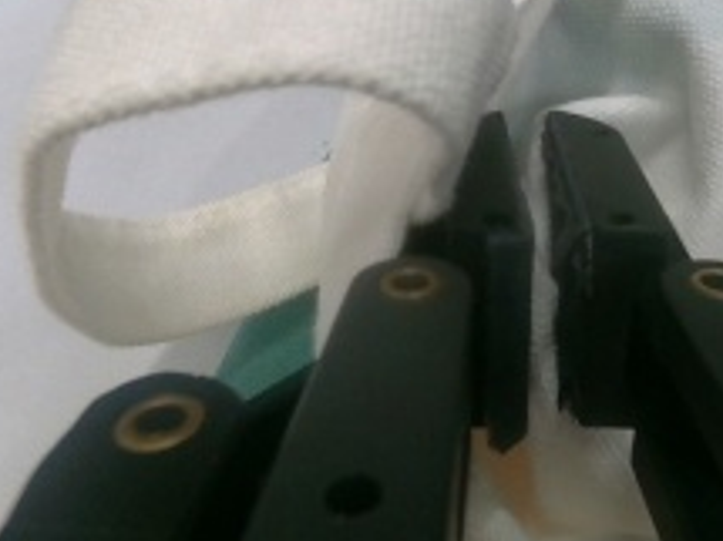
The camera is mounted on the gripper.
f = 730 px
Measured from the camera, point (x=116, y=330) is 0.125 metres away.
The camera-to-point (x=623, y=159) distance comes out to 0.096 metres.
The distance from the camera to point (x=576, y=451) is 0.090 metres.
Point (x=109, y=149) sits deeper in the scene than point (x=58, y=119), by 0.095 metres.
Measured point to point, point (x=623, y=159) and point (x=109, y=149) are 0.124 metres apart.
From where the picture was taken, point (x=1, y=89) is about 0.185 metres away.
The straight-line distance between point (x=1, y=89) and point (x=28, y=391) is 0.074 metres.
